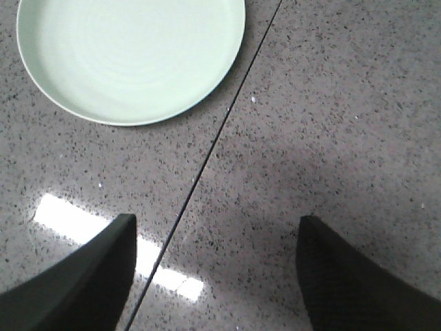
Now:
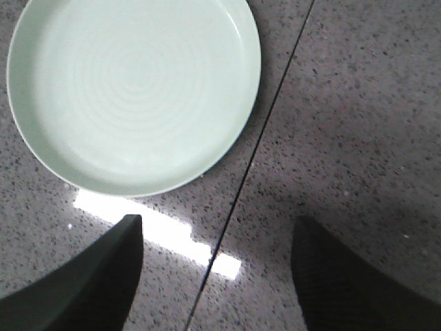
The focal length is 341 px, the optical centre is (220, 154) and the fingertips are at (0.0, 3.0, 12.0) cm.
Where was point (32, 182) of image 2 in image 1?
[27, 115]
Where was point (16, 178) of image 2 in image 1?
[12, 111]
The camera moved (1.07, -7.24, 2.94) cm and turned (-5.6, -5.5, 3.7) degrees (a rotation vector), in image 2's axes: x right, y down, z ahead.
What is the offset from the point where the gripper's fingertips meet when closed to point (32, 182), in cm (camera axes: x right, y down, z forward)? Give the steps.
Same point in image 1: (27, 115)
Lens distortion: small
Without the rotation = (27, 115) rotated by (5.6, 5.5, -3.7) degrees = (63, 95)
Disparity in y = 95 - 182 = -87 px
Pixels from centre = 95 - 154 = -59 px
Depth = (focal length * move down - pixels from centre * move ahead) / disparity = (341 * (-7.24) - (-59) * 2.94) / (-87) = (-2468.84 - (-173.46)) / (-87) = -2295.38 / (-87) = 26.4 cm
Right of the camera ≈ -14.4 cm
Down from the camera ≈ 2.1 cm
Offset = (right, down, depth) - fingertips = (-14.4, 2.1, 26.4) - (0.0, 3.0, 12.0) = (-14.4, -0.9, 14.4) cm
Between the fingers? no
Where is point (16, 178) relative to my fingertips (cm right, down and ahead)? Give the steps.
Same point in image 1: (12, 111)
Lens distortion: small
Without the rotation = (12, 111) rotated by (5.6, 5.5, -3.7) degrees = (49, 92)
Disparity in y = 92 - 178 = -86 px
Pixels from centre = 92 - 154 = -62 px
Depth = (focal length * move down - pixels from centre * move ahead) / disparity = (341 * (-7.24) - (-62) * 2.94) / (-86) = (-2468.84 - (-182.28)) / (-86) = -2286.56 / (-86) = 26.6 cm
Right of the camera ≈ -15.7 cm
Down from the camera ≈ 1.8 cm
Offset = (right, down, depth) - fingertips = (-15.7, 1.8, 26.6) - (0.0, 3.0, 12.0) = (-15.7, -1.2, 14.6) cm
Between the fingers? no
